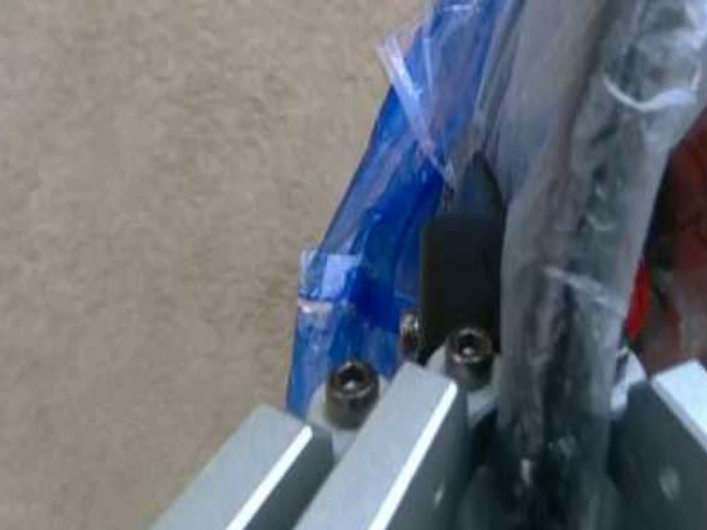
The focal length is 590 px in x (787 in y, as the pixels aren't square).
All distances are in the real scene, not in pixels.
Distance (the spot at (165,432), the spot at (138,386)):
3 cm
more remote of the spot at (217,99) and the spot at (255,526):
The spot at (217,99)
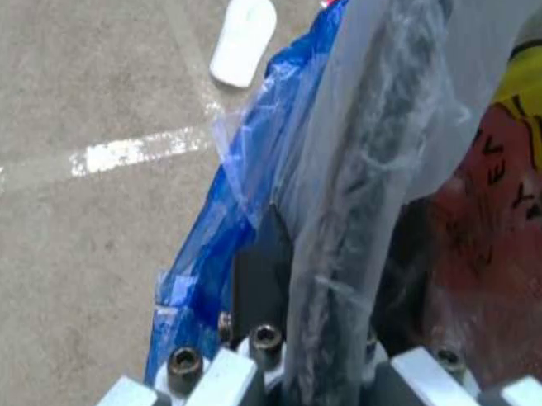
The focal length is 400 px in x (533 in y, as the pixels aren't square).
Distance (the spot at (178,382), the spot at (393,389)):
5 cm
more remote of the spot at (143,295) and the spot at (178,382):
The spot at (143,295)
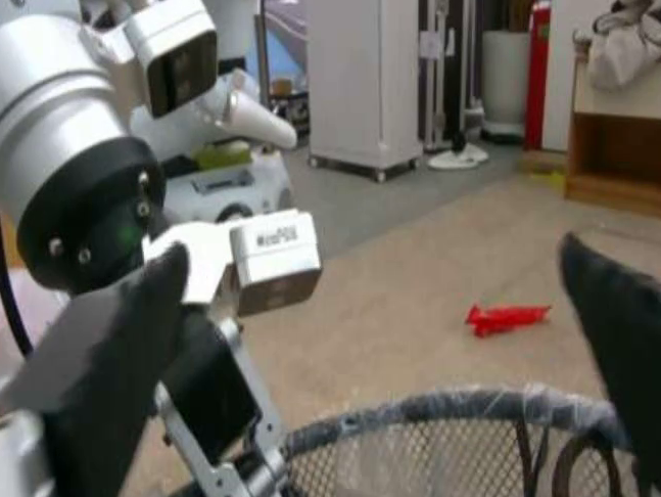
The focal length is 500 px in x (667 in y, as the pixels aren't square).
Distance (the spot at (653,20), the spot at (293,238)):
204 cm
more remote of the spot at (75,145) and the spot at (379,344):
The spot at (379,344)
